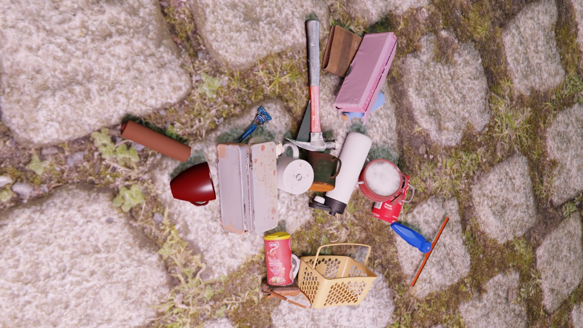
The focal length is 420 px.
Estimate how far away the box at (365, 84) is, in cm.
109.2
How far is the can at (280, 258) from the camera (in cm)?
104.7
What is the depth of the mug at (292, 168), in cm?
102.1
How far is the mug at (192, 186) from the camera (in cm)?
93.3
